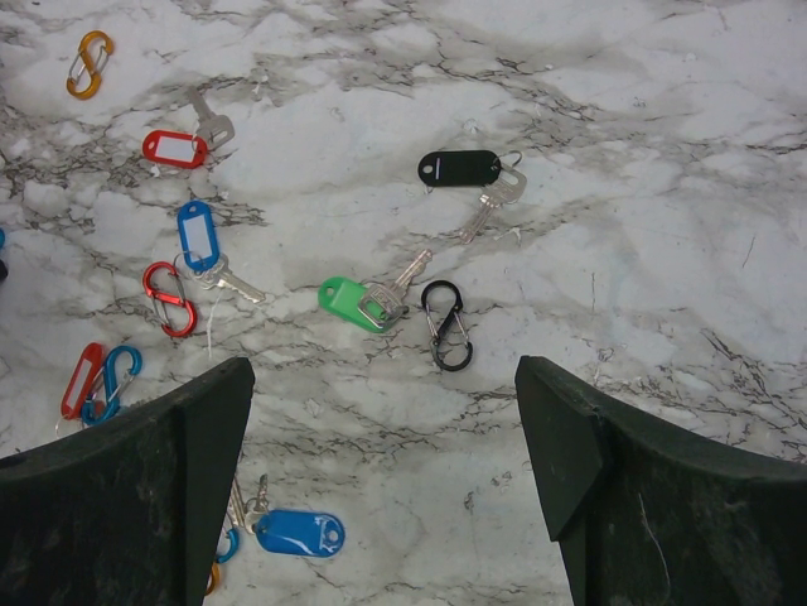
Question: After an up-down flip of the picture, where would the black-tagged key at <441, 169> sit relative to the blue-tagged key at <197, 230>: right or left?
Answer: right

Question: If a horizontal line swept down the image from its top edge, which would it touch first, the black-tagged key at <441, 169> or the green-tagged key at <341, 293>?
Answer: the black-tagged key

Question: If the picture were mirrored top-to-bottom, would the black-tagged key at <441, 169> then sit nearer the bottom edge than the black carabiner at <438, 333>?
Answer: yes

